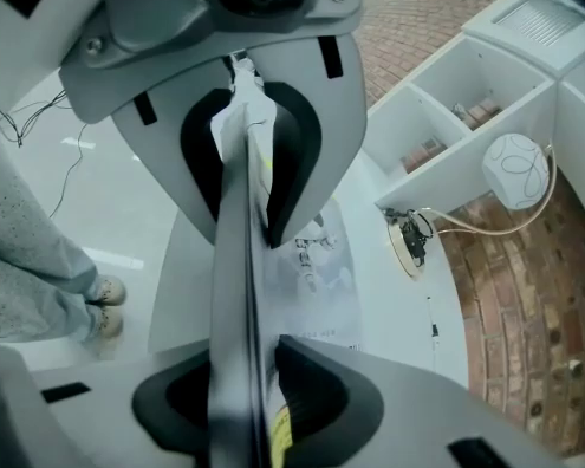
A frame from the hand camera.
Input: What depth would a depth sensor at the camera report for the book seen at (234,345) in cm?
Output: It's about 6.3cm away.
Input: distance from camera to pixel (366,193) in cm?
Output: Around 40.9cm.
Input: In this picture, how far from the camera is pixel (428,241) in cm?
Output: Close to 46.2cm.
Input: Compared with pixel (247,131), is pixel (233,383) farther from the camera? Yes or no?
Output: No.
